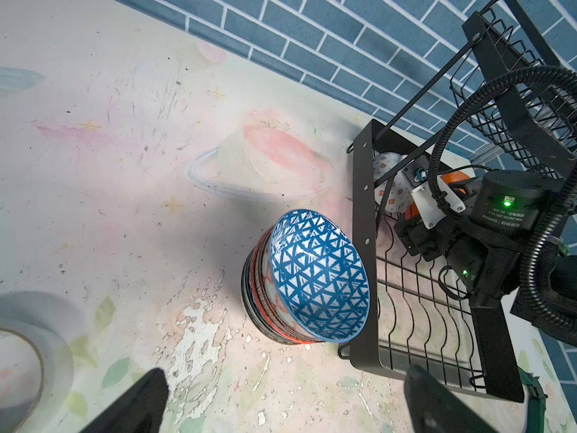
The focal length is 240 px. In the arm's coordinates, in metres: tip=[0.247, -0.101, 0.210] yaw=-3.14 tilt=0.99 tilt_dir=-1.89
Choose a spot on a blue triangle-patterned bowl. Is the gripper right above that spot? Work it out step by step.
Blue triangle-patterned bowl: at (320, 275)
Spot straight below the gripper: (197, 369)
Error right in the image ≈ 0.106 m
Error up in the image ≈ 0.086 m
Image right, in the arm's axes = (cos(yaw), sin(yaw)) = (cos(-3.14), sin(-3.14)) = (-1.000, -0.002)
Image up, in the arm's axes = (-sin(yaw), cos(yaw)) = (0.002, -1.000)
Move = error right * image right + error up * image up = 0.106 * (-1.000, -0.002) + 0.086 * (0.002, -1.000) = (-0.106, -0.086) m
Target = tip + move = (0.247, -0.101) + (-0.106, -0.086) = (0.141, -0.187) m
Distance to move = sqrt((-0.106)^2 + (-0.086)^2) = 0.136 m
Lined up (within 0.02 m)? 0.136 >= 0.02, so no
